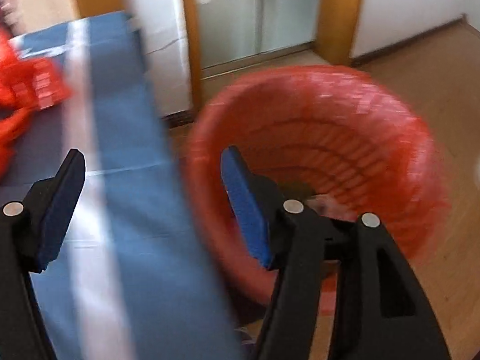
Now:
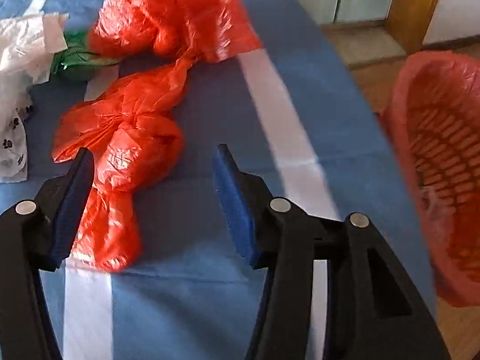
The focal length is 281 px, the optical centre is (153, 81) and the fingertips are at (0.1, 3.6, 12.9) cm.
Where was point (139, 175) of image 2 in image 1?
out of view
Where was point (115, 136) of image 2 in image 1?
out of view
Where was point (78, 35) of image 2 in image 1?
out of view
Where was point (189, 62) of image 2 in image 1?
[25, 109]
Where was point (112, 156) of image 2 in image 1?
out of view
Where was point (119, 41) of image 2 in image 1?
out of view
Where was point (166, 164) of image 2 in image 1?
out of view
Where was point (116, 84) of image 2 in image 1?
out of view
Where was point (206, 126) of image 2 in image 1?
[33, 151]
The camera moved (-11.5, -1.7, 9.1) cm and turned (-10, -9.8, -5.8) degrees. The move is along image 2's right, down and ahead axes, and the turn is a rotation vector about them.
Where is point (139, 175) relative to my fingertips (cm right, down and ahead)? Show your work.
In image 1: out of view, so can't triangulate
Estimated depth ≈ 14.5 cm
Right of the camera ≈ -0.8 cm
Down from the camera ≈ 5.1 cm
Offset = (right, down, depth) − fingertips = (-0.8, 5.1, 14.5) − (0.1, 3.6, 12.9) = (-0.9, 1.5, 1.6) cm
Would the fingertips close on that exact spot? maybe
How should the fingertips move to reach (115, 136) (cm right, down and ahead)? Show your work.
In image 1: out of view, so can't triangulate
Estimated depth ≈ 15.5 cm
Right of the camera = (x − centre x) × depth ÷ focal length = (115 − 153) × 15.5 ÷ 281 = -2.1 cm
Down from the camera = (y − centre y) × depth ÷ focal length = (136 − 81) × 15.5 ÷ 281 = 3.0 cm
Offset = (right, down, depth) − fingertips = (-2.1, 3.0, 15.5) − (0.1, 3.6, 12.9) = (-2.2, -0.6, 2.6) cm
Would the fingertips close on that exact spot? no
